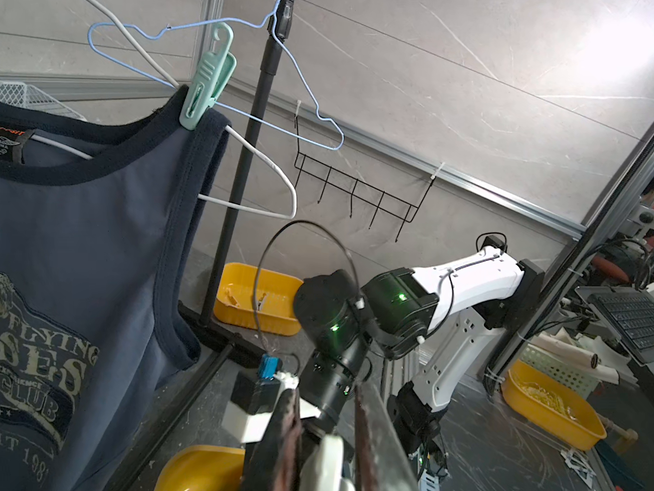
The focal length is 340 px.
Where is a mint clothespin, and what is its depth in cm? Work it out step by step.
Location: (207, 81)
Edges: (198, 123), (227, 24)
Span in the image = sqrt((227 - 198)^2 + (123 - 24)^2) = 103 px
Physical span ≈ 6.8 cm
Depth = focal length * physical span / span in the image = 340 * 6.8 / 103 = 22.4 cm
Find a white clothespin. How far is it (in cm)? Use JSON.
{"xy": [325, 483], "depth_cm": 6.6}
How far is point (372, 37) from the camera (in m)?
0.766
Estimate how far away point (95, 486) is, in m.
0.371
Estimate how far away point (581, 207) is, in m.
0.772
